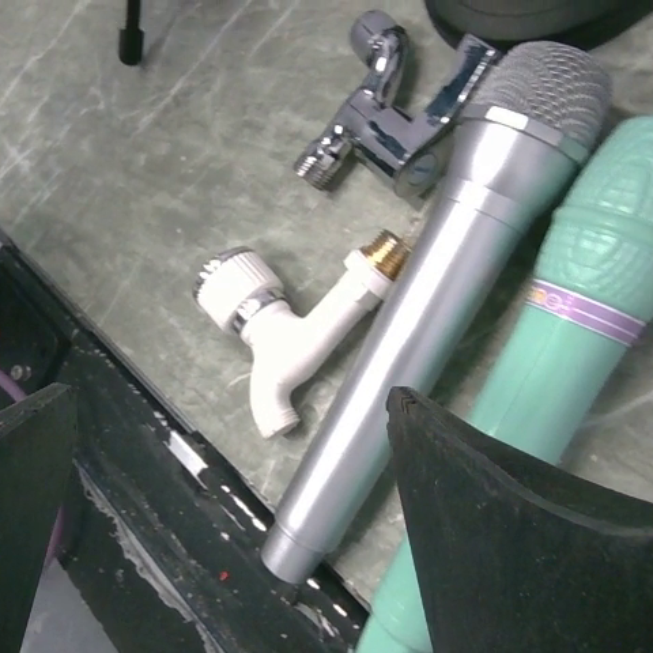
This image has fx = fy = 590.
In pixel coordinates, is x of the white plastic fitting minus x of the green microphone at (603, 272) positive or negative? negative
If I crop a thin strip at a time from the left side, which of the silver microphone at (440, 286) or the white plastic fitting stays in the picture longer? the silver microphone
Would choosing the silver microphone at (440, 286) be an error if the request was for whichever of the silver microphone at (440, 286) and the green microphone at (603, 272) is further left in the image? no
